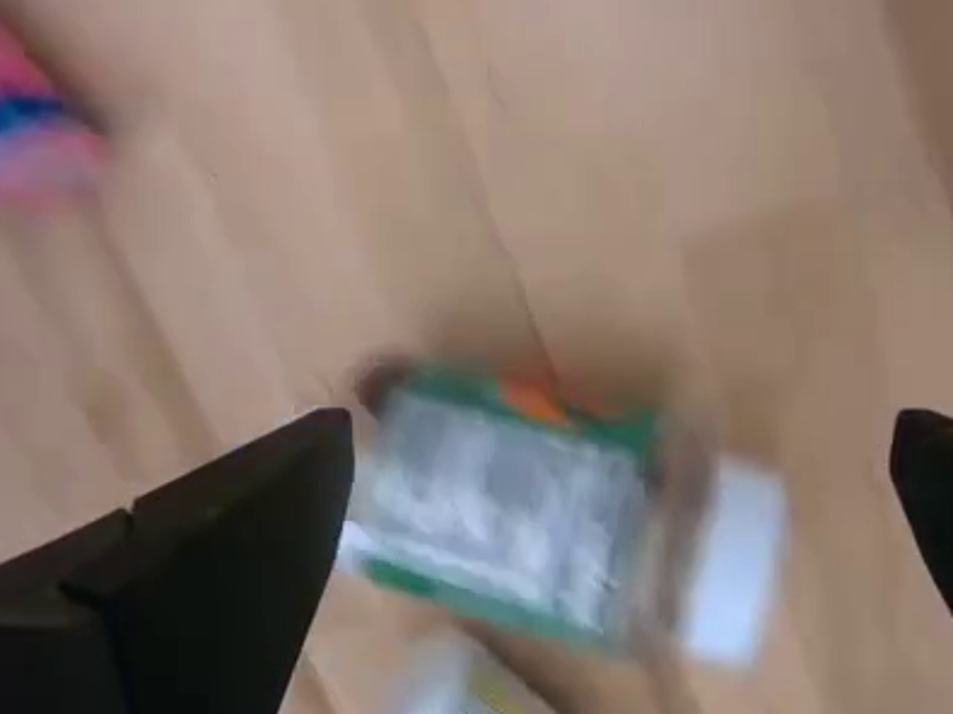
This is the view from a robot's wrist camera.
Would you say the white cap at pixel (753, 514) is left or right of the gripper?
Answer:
right
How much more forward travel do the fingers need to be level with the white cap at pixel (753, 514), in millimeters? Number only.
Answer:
91
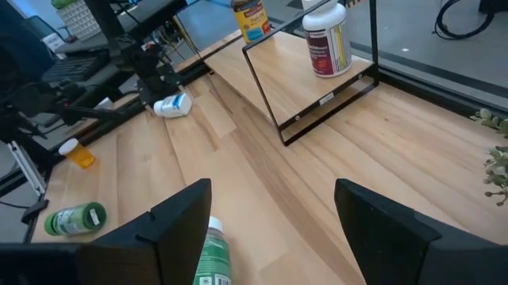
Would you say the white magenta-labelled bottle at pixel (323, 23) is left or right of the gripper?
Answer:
right
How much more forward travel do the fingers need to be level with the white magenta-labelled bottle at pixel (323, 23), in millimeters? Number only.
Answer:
315
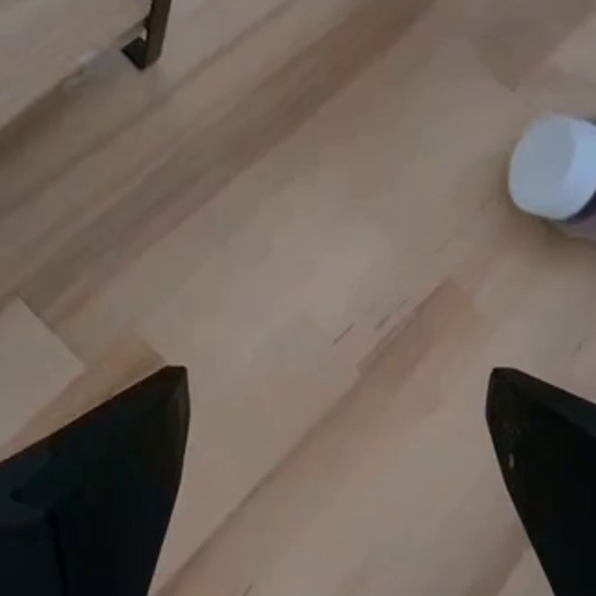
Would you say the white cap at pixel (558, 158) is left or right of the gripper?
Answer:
right
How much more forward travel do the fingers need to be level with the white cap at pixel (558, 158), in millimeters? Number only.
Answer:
202
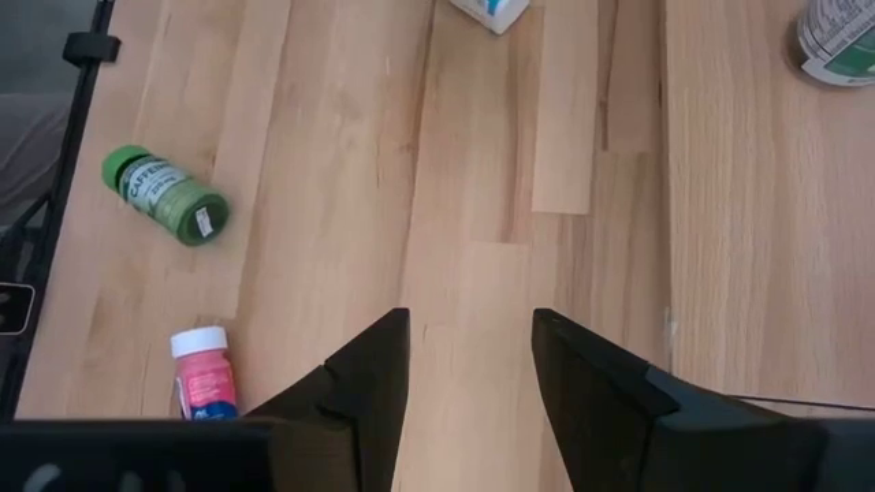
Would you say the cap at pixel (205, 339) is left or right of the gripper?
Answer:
left
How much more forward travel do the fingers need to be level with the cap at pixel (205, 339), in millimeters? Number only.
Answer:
189
